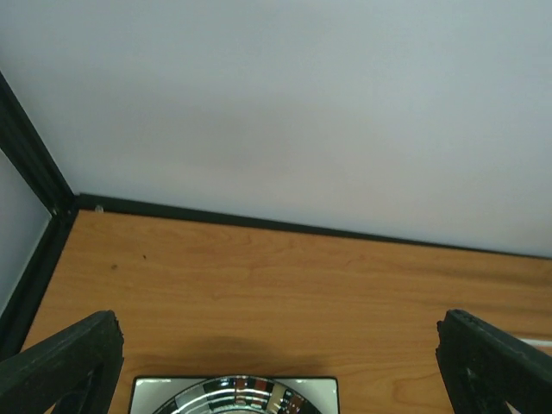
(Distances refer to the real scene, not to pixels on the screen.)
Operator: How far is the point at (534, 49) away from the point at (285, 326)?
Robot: They're about 364 millimeters apart.
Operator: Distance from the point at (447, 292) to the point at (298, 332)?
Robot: Approximately 226 millimeters.
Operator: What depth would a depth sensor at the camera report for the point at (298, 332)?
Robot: 413 millimeters.
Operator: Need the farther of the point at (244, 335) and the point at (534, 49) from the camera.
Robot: It would be the point at (244, 335).
